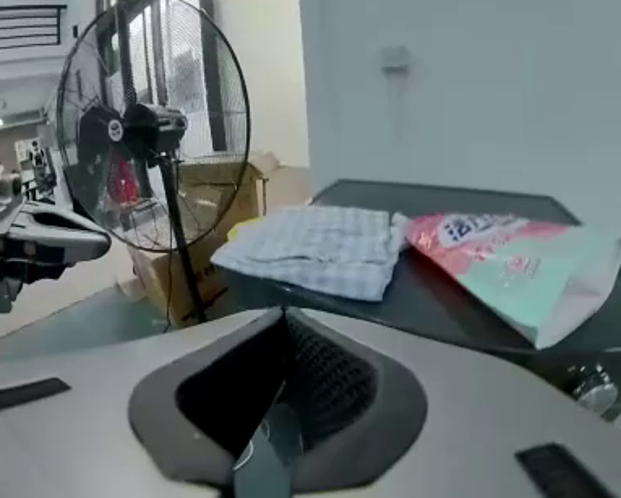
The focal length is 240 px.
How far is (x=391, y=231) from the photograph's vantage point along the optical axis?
342 millimetres

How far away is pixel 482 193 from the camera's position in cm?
53.9

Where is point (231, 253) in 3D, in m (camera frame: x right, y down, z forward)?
(-0.112, 0.009, 0.339)

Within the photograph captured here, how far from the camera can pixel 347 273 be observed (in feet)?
0.91

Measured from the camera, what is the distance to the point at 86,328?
1.16 meters

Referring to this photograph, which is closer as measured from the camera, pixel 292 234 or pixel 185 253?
pixel 292 234

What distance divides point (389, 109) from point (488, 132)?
1.164ft

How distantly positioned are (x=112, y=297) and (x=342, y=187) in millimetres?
1735

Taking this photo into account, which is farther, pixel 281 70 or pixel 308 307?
pixel 281 70

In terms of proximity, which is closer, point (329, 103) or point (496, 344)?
point (496, 344)

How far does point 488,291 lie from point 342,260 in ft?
0.52

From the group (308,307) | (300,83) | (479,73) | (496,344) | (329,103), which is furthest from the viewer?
(300,83)

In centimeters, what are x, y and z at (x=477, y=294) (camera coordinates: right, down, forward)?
(16.8, 5.1, 23.1)

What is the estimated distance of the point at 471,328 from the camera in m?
0.23

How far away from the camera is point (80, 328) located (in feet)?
3.77

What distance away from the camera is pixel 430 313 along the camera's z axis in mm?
249

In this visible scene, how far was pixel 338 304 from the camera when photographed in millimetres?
275

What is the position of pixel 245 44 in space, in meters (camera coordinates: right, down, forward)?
(-0.411, -1.323, 1.212)

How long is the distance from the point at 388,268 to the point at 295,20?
1.48 m

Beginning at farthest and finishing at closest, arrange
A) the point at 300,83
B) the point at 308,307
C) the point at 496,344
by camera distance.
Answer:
the point at 300,83, the point at 308,307, the point at 496,344

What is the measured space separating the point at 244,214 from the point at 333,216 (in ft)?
3.58

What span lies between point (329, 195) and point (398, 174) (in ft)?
1.43

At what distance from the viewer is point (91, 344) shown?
3.516 feet
